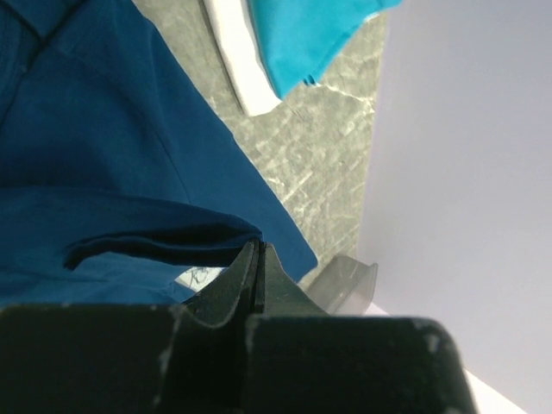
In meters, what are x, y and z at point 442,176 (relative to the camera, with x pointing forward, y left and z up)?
(0.560, -0.280, 0.055)

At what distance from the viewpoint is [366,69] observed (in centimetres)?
48.5

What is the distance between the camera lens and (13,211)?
206 millimetres

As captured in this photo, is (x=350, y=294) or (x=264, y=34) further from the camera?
(x=350, y=294)

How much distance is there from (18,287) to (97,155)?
0.340 ft

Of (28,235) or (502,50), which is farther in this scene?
(502,50)

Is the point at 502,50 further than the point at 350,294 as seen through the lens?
No

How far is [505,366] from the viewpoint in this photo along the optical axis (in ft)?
2.522

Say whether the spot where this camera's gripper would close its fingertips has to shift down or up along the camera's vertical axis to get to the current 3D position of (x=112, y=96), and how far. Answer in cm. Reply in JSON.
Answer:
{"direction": "up", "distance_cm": 9.5}

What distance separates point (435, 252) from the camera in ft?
2.281

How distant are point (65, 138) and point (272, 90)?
0.187 meters

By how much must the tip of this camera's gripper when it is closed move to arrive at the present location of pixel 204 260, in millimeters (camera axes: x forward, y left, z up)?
(37, 33, -10)

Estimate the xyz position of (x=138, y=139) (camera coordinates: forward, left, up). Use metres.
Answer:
(0.263, 0.107, 0.055)

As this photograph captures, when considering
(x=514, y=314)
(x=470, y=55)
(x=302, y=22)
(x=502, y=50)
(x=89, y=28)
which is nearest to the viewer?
(x=89, y=28)

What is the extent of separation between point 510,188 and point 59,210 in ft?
1.812

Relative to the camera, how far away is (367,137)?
61.0cm

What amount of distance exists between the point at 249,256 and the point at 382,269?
2.749 ft

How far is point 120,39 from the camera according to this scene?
0.210 meters

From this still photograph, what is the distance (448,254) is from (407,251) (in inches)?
4.09

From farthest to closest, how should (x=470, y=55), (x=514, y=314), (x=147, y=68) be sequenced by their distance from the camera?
(x=514, y=314) > (x=470, y=55) > (x=147, y=68)

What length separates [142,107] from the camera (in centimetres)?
24.7

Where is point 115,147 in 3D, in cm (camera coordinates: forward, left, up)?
(25.1, 12.0, 4.6)

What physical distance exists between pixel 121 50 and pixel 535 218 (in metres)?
0.561

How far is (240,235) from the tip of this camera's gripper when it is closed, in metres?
0.031

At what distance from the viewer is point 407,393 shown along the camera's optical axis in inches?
1.14

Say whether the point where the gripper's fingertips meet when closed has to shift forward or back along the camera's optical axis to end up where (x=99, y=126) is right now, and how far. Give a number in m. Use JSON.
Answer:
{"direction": "forward", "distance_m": 0.085}

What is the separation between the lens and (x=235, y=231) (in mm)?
181
